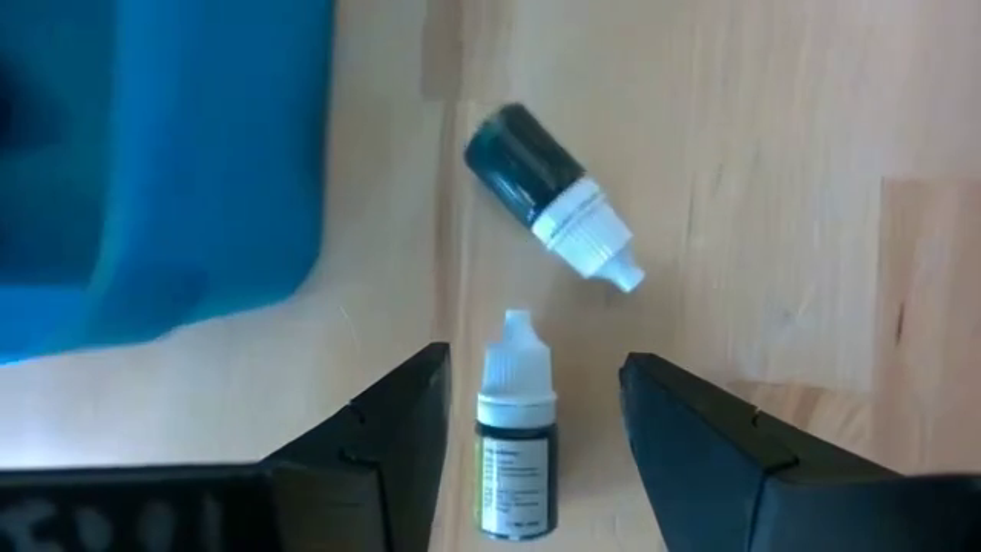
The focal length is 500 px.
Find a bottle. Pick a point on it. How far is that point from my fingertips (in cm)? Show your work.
Where the fingertips would meet: at (541, 368), depth ≈ 11.0 cm
Bottle: at (529, 170), depth ≈ 11.5 cm
Forward = object depth - fingertip depth = 11.5 - 11.0 = 0.5 cm
Right of the fingertips ≈ -0.2 cm
Down from the fingertips ≈ -4.5 cm
Total distance = sqrt(forward^2 + right^2 + down^2) = sqrt(0.5^2 + (-0.2)^2 + (-4.5)^2) = 4.5 cm
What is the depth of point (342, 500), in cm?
4.5
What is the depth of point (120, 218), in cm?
7.3
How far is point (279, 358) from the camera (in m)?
0.140
